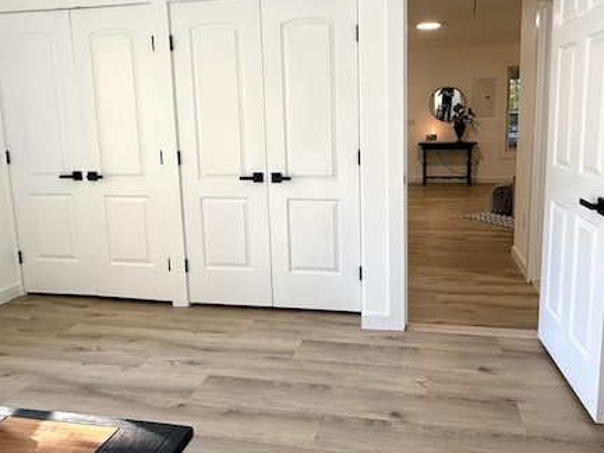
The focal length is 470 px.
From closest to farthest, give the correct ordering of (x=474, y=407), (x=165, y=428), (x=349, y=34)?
1. (x=165, y=428)
2. (x=474, y=407)
3. (x=349, y=34)

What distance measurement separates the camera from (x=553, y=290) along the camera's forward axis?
7.89ft

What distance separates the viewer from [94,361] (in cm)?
273

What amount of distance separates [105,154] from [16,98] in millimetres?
774

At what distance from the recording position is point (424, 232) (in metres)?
5.30

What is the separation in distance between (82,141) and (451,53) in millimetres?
7050

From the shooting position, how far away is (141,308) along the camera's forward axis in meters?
3.46

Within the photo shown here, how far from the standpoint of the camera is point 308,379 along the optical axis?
243cm

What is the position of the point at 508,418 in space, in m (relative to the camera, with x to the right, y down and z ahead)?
(0.89, 0.82, 2.03)

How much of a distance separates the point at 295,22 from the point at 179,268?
6.06ft

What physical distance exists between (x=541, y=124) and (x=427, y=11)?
2.70 m

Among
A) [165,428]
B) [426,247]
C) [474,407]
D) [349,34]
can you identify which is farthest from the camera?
[426,247]

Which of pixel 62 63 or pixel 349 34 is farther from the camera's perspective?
pixel 62 63

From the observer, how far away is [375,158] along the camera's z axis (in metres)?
2.69

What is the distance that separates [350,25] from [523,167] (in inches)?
82.1

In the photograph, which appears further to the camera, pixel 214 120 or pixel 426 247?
pixel 426 247

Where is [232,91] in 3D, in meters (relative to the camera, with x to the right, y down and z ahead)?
(-0.45, -0.88, 3.01)

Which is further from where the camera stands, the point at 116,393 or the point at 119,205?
the point at 119,205

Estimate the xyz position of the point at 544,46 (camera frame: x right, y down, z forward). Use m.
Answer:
(1.77, -1.31, 3.18)

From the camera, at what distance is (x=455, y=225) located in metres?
5.55

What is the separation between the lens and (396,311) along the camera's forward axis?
287 cm

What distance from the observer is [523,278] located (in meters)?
3.69

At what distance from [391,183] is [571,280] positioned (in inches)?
41.7
